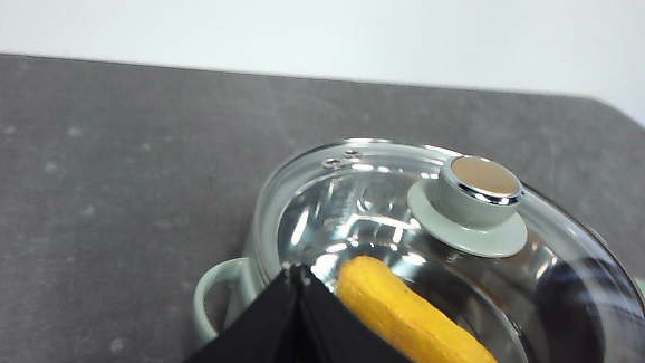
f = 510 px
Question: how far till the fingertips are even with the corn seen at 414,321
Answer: Approx. 16.2 centimeters.

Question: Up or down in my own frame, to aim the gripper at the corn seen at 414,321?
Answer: Shift down.

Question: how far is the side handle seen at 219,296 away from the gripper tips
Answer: 30.7 centimeters in a straight line.

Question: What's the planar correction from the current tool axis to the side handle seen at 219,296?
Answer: It's 6.4 centimeters left and 16.8 centimeters down.

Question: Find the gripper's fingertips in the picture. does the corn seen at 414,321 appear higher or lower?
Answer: The corn seen at 414,321 is lower in the picture.

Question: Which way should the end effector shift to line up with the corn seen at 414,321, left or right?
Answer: Pretty sure it's right.

